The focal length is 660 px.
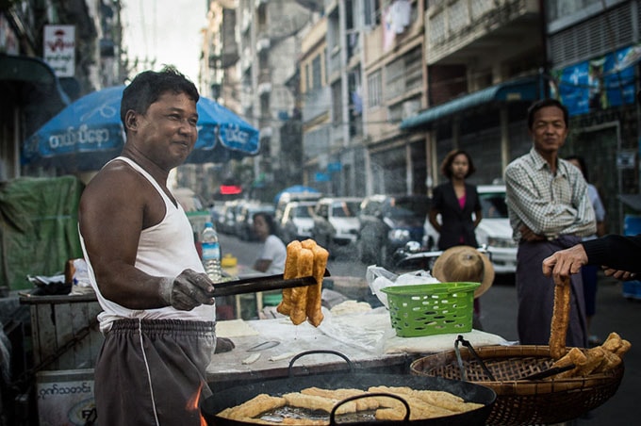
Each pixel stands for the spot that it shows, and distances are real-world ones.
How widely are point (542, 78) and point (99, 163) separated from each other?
39.7ft

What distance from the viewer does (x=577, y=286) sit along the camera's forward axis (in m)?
4.21

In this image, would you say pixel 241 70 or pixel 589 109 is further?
pixel 241 70

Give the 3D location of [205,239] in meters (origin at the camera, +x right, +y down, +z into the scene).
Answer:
(-1.07, 0.25, 6.10)

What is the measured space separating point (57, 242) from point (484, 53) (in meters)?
17.7

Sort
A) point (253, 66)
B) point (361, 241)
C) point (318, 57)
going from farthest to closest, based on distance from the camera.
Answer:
point (253, 66) → point (318, 57) → point (361, 241)

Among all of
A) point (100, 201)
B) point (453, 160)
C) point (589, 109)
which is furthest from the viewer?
point (589, 109)

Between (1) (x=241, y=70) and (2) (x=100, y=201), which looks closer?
(2) (x=100, y=201)

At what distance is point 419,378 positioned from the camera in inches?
106

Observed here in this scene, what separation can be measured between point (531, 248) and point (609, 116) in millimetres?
11947

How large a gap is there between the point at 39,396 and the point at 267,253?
3.95 meters

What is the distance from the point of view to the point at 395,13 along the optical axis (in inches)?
1042

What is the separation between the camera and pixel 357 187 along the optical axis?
116 feet

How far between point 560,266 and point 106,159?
7109 mm

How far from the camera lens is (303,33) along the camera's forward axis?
5069 cm

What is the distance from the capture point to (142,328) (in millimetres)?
2387

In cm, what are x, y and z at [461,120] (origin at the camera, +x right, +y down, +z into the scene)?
(494, -325, 2317)

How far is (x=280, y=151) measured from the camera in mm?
51719

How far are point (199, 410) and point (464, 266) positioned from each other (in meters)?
2.92

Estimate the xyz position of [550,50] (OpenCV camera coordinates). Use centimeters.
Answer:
(595, -421, 1712)

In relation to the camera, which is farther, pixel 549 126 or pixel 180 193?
pixel 180 193

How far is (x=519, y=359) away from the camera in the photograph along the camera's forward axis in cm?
307

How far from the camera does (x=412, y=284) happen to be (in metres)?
3.81
